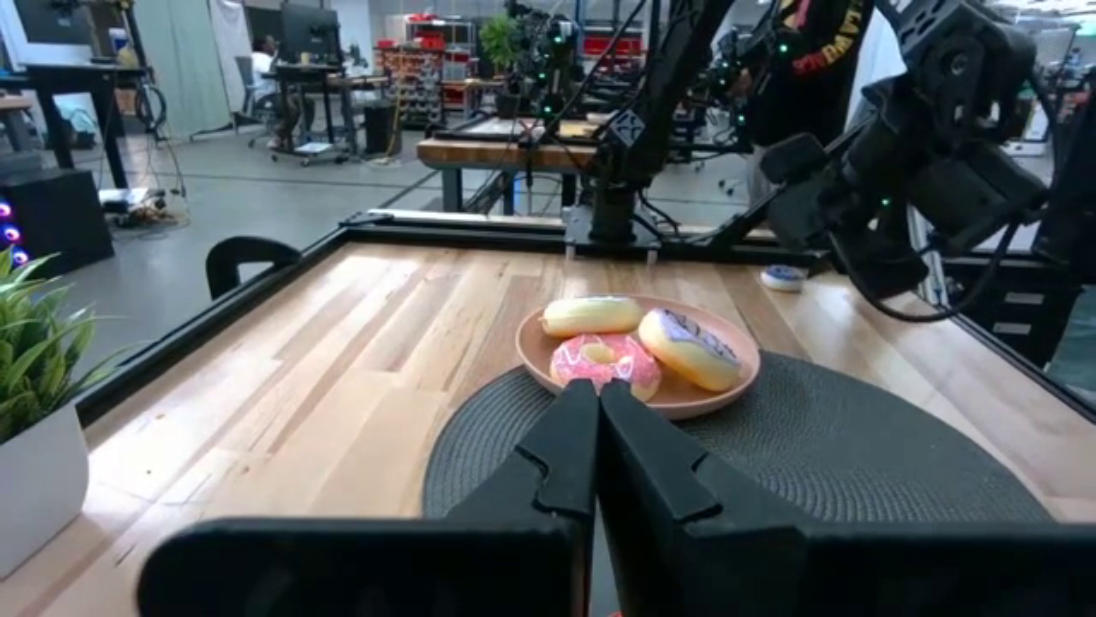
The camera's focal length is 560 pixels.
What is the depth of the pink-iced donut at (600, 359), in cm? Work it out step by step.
Actual size ~ 8.0 cm
Opposite edges: (553, 351), (660, 372)
Size in the image = sqrt((660 - 553)**2 + (372 - 351)**2) = 109 px
Depth = focal length * actual size / size in the image = 560 * 8.0 / 109 = 41.1 cm
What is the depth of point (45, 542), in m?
0.28
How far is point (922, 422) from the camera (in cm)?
39.9
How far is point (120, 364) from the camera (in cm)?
41.8
